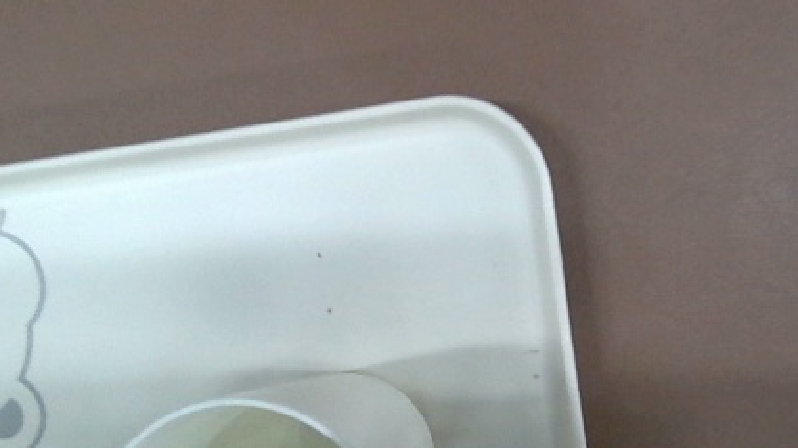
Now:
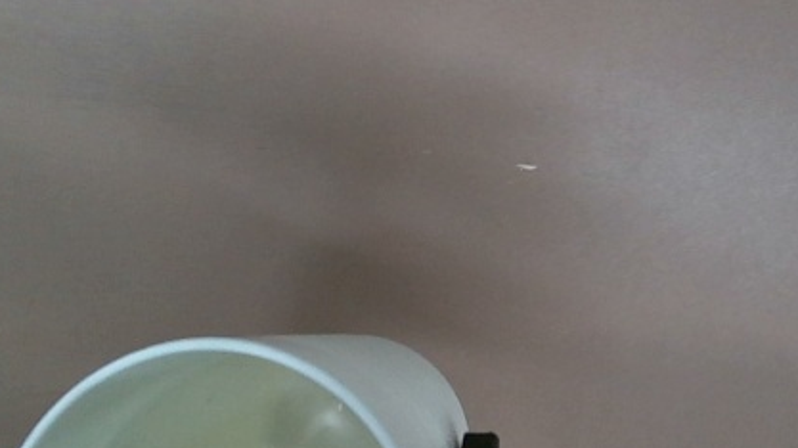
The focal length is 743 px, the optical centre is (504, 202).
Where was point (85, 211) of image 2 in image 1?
out of view
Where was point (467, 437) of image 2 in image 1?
on the gripper
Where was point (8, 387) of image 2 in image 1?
out of view
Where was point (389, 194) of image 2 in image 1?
out of view
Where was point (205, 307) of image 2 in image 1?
out of view
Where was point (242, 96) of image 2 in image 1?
out of view
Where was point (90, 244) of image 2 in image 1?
out of view
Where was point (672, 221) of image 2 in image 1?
out of view
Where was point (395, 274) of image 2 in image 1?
out of view
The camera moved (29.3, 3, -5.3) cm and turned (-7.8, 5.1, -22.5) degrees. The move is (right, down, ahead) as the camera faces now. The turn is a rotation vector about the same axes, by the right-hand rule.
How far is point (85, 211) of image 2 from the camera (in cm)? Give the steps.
Same point in image 1: out of view, so can't triangulate
Depth by eye ≈ 29.2 cm
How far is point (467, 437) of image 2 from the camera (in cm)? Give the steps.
Same point in image 1: it moves with the camera, so can't triangulate
Depth by eye ≈ 15.9 cm
